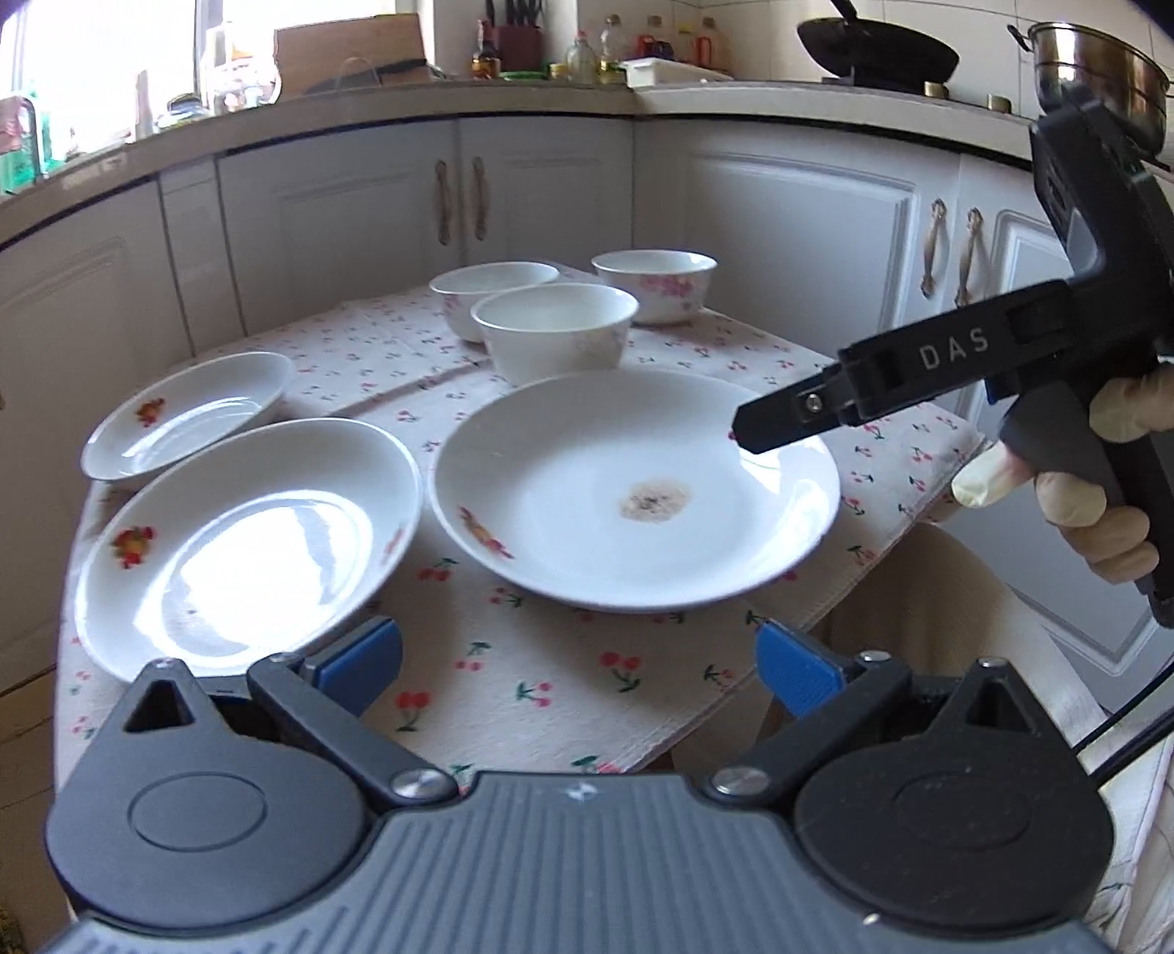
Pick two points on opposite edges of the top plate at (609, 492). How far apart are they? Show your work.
Physical size ~ 16.7 cm
Edges: (429, 490), (839, 490)
Size in pixels = 839 - 429 = 410 px
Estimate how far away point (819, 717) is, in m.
0.07
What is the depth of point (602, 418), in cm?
29.9
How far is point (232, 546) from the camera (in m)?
0.23
